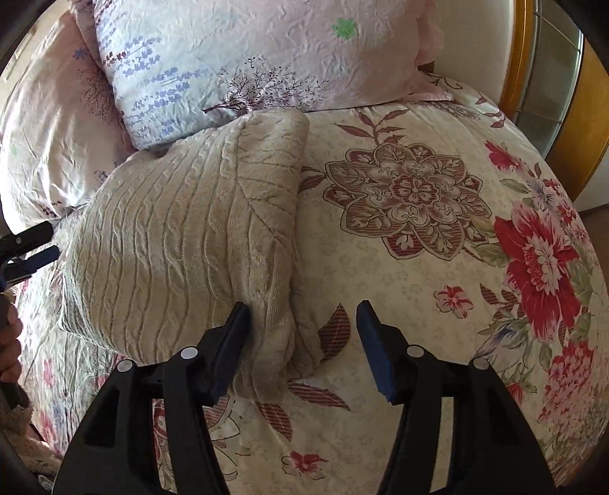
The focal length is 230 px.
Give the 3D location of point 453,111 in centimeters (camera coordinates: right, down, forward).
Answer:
(19.9, -18.0, 22.6)

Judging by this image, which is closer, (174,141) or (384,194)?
(384,194)

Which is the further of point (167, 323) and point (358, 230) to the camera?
point (358, 230)

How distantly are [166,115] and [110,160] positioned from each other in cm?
11.8

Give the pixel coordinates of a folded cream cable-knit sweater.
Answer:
[183,244]

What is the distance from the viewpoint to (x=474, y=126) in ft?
0.679

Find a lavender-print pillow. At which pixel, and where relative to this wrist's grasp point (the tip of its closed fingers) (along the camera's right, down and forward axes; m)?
(244, 57), offset (-0.057, -0.213, 0.032)

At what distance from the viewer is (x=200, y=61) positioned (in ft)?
0.512

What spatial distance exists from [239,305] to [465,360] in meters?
0.131

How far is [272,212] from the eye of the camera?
0.116 m

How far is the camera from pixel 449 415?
3.48 inches

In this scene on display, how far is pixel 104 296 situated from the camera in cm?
10.7

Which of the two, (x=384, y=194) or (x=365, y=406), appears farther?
(x=384, y=194)

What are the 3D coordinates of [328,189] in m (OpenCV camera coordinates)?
(0.020, -0.046, 0.184)

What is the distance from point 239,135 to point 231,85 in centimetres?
9.2

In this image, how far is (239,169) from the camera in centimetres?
13.3

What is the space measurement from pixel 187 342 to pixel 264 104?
24.0 cm

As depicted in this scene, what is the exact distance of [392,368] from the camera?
0.066 meters

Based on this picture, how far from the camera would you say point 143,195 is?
0.138m
